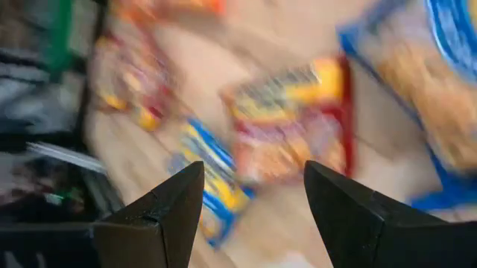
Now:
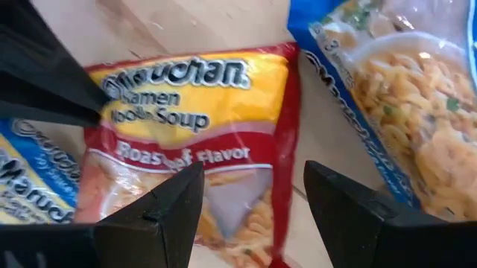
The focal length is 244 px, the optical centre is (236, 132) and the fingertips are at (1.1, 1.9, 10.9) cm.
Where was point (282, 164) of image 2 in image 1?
[345, 121]
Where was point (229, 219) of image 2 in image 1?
[317, 147]
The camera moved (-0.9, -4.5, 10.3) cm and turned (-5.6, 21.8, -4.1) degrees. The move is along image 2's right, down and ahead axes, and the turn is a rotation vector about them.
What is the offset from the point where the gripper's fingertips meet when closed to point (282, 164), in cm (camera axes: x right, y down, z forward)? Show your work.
Same point in image 1: (345, 121)
Lens distortion: small
Corrected for the turn = (345, 121) rotated by (5.6, -21.8, 4.1) degrees = (247, 103)
Shift in y = 103 - 164 = -61 px
Pixels from centre = 103 - 132 = -29 px
Depth = (focal length * move down - pixels from centre * move ahead) / shift = (244 * (-4.5) - (-29) * 10.3) / (-61) = (-1098 - (-298.7)) / (-61) = -799.3 / (-61) = 13.1 cm
Right of the camera = (x - centre x) * depth / focal length = (282 - 236) * 13.1 / 244 = 2.5 cm
Down from the camera = (y - centre y) * depth / focal length = (164 - 132) * 13.1 / 244 = 1.7 cm
From the fingertips = (right, down, depth) - fingertips = (2.5, 1.7, 13.1) - (1.1, 1.9, 10.9) = (1.4, -0.2, 2.2) cm
Between the fingers? no
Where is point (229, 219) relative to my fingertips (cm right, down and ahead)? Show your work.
Same point in image 1: (317, 147)
Lens distortion: small
Corrected for the turn = (317, 147) rotated by (5.6, -21.8, 4.1) degrees = (221, 125)
Shift in y = 125 - 219 = -94 px
Pixels from centre = 125 - 132 = -7 px
Depth = (focal length * move down - pixels from centre * move ahead) / shift = (244 * (-4.5) - (-7) * 10.3) / (-94) = (-1098 - (-72.1)) / (-94) = -1025.9 / (-94) = 10.9 cm
Right of the camera = (x - centre x) * depth / focal length = (229 - 236) * 10.9 / 244 = -0.3 cm
Down from the camera = (y - centre y) * depth / focal length = (219 - 132) * 10.9 / 244 = 3.9 cm
From the fingertips = (right, down, depth) - fingertips = (-0.3, 3.9, 10.9) - (1.1, 1.9, 10.9) = (-1.4, 2.0, 0.0) cm
Between the fingers? no
